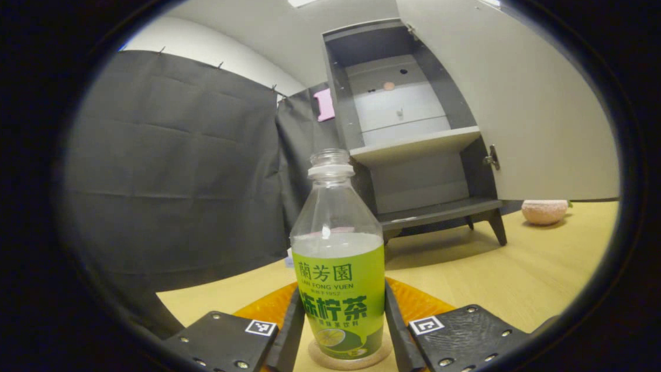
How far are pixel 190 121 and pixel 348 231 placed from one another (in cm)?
117.9

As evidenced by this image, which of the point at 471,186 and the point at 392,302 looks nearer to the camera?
the point at 392,302

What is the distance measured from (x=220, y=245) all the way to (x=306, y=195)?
64.1cm

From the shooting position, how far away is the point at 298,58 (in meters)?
2.152

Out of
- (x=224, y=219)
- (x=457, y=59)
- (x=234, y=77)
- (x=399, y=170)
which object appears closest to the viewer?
(x=457, y=59)

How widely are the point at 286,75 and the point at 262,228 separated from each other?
8.519 ft

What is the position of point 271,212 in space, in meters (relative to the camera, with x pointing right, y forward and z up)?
(-0.379, 1.152, -0.193)

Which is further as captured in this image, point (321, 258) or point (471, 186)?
point (471, 186)

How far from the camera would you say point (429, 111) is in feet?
2.162

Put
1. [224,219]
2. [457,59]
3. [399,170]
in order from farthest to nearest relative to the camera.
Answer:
[224,219], [399,170], [457,59]

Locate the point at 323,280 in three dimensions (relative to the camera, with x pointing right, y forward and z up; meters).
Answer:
(-0.004, 0.092, -0.060)

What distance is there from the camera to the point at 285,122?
1.395m

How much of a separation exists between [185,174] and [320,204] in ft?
3.288

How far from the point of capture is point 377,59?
76.3 centimetres

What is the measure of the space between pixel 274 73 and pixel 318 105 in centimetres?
150.3

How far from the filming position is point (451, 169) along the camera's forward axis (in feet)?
2.042

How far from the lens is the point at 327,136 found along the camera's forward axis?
1270mm

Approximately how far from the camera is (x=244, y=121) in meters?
1.151

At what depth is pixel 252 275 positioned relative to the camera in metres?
0.541

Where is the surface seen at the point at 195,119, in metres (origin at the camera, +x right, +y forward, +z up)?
(-0.811, 0.832, 0.442)

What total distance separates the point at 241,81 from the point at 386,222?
1556 millimetres

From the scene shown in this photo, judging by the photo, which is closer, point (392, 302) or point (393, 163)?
point (392, 302)

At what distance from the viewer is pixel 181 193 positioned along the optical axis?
0.733 meters
